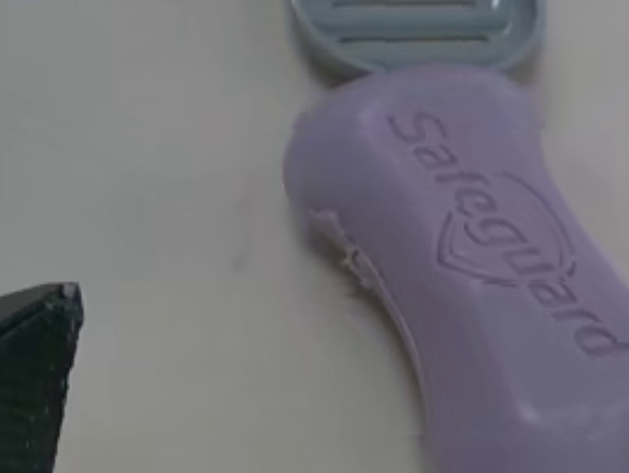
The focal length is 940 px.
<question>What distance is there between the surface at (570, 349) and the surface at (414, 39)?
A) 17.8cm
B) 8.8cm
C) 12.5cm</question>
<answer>B</answer>
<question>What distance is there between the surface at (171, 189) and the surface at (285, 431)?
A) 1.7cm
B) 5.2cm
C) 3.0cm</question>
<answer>B</answer>
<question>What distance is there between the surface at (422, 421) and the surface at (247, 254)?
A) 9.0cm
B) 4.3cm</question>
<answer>B</answer>
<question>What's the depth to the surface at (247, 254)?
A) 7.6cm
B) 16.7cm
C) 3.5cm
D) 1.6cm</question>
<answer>B</answer>
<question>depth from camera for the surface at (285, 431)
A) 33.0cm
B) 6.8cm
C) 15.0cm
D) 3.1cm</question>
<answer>C</answer>
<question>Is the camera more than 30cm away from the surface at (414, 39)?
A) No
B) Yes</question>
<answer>A</answer>
